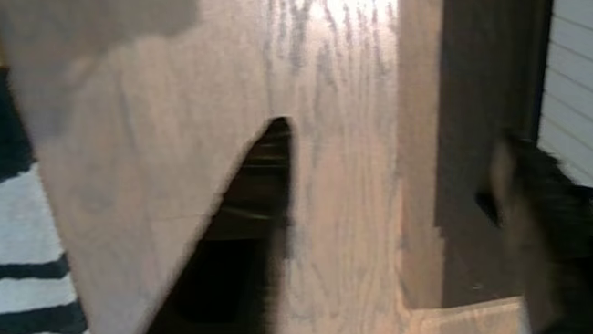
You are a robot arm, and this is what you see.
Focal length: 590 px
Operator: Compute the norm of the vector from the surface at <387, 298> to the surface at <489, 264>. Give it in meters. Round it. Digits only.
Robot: 0.13
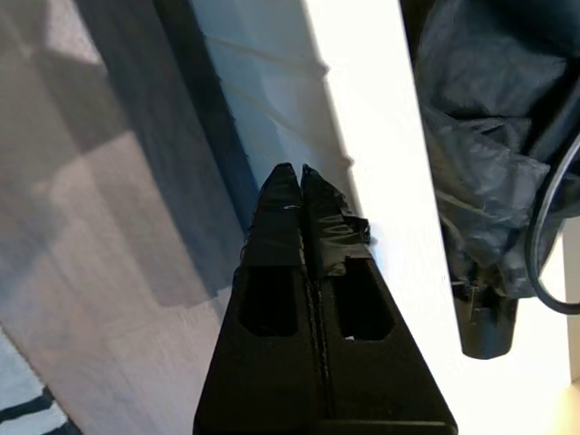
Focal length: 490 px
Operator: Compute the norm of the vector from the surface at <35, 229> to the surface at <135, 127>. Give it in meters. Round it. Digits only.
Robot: 0.15
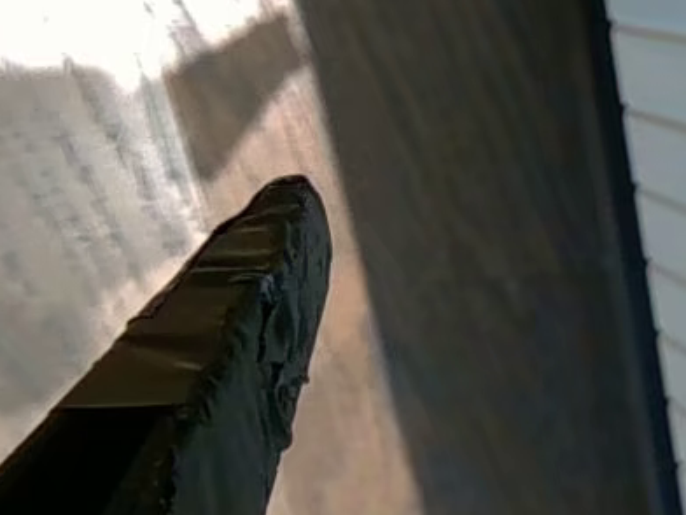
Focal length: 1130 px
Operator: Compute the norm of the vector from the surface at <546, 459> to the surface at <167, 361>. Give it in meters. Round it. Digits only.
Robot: 0.35
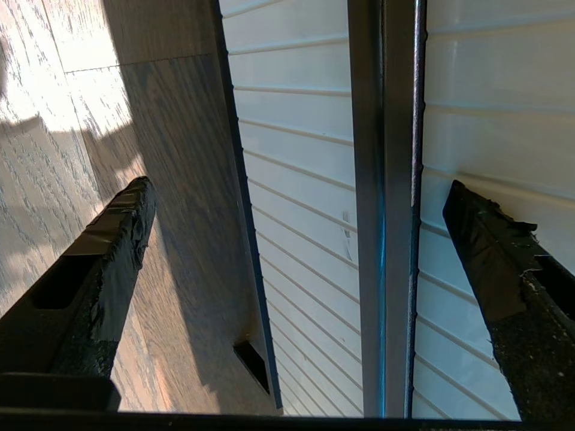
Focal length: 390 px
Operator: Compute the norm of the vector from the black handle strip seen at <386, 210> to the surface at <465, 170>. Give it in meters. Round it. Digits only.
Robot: 0.03
